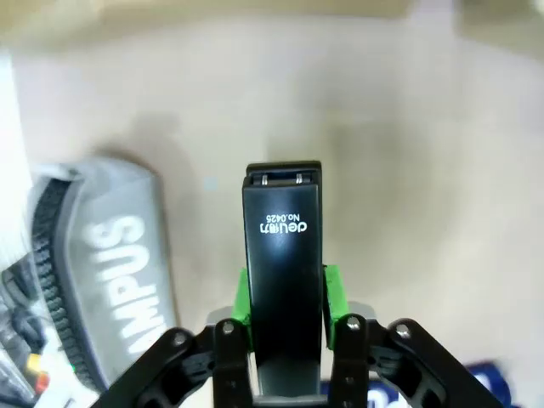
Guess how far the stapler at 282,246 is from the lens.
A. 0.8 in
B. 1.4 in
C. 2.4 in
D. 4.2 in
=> D
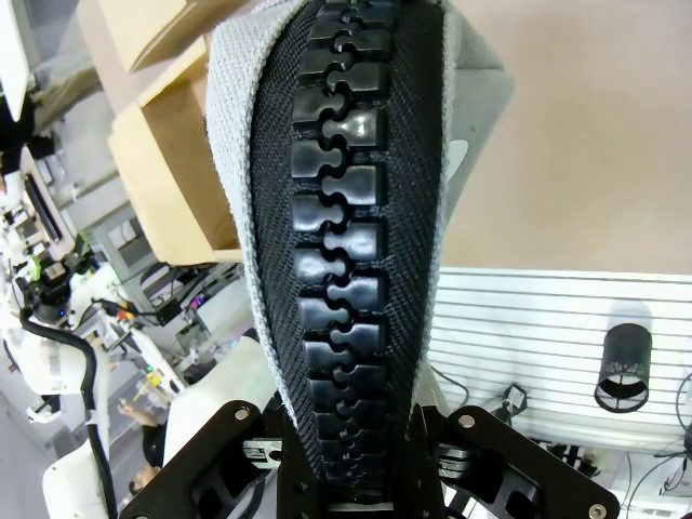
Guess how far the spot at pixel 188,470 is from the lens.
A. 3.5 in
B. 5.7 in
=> A
